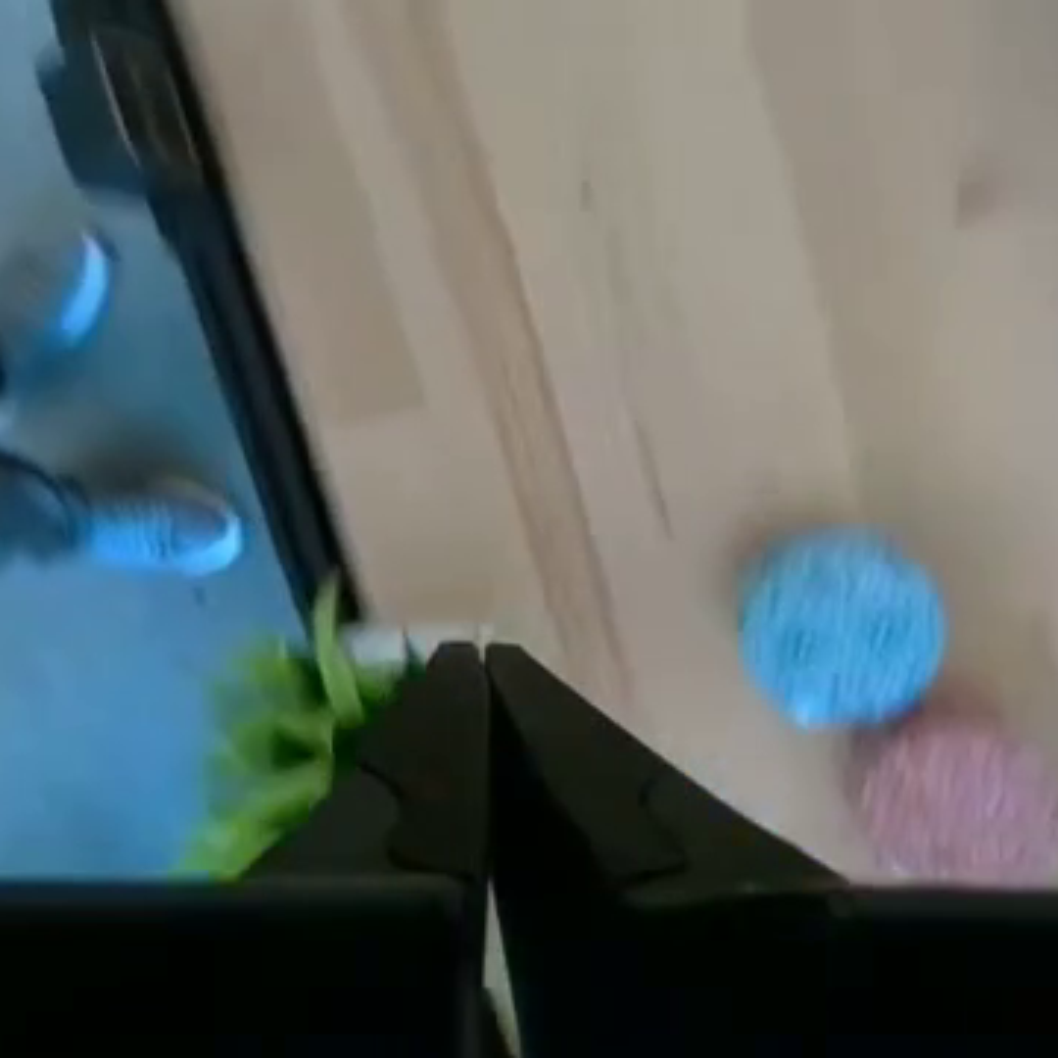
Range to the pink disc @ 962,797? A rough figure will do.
304 millimetres
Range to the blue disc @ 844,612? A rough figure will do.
301 millimetres
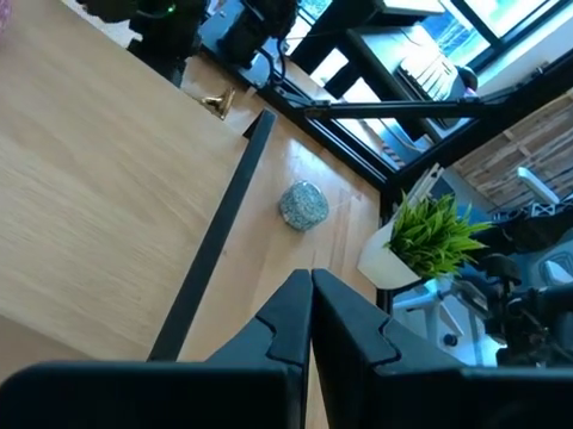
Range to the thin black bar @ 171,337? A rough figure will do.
160 millimetres
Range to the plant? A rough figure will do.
480 millimetres
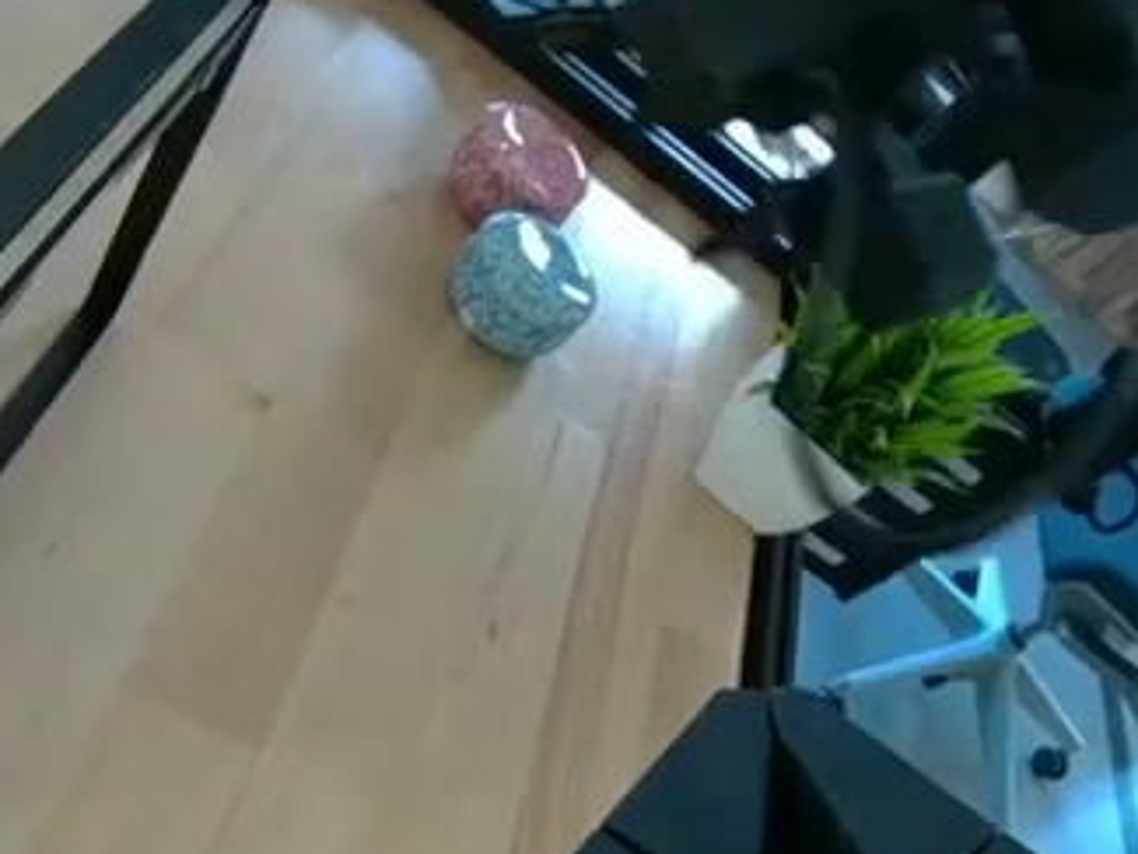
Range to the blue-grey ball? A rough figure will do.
491 millimetres
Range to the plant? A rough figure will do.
481 millimetres
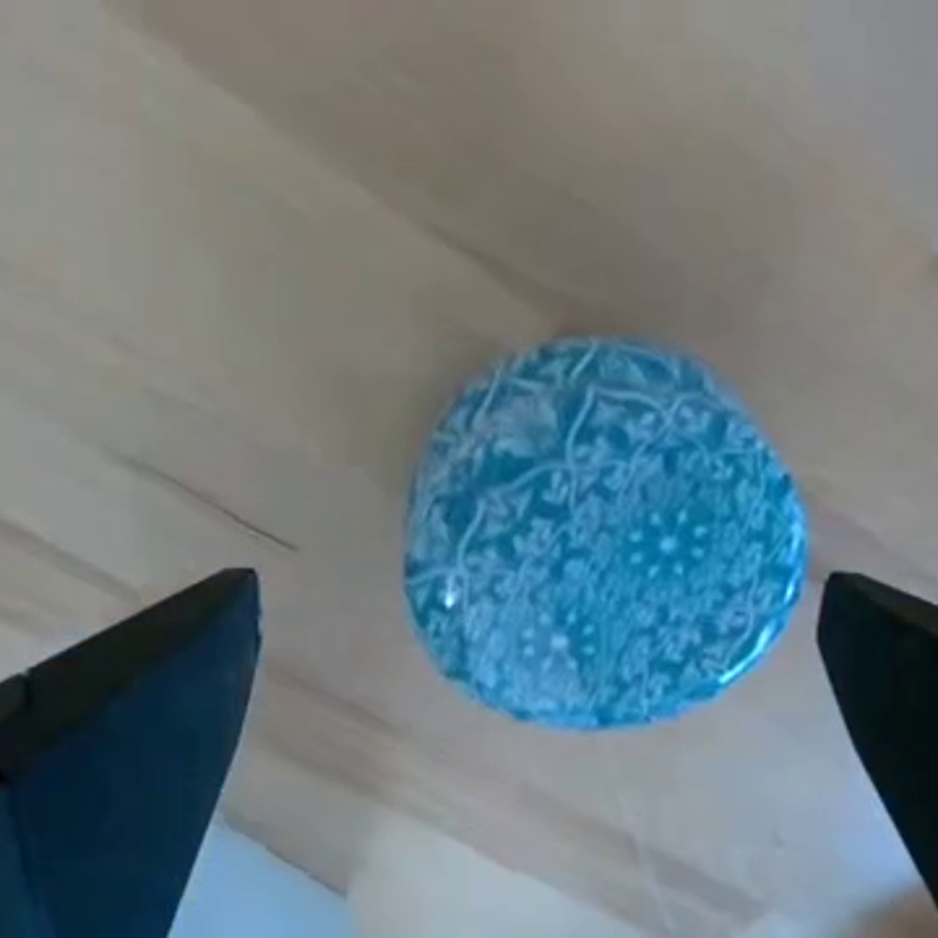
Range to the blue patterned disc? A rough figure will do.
119 millimetres
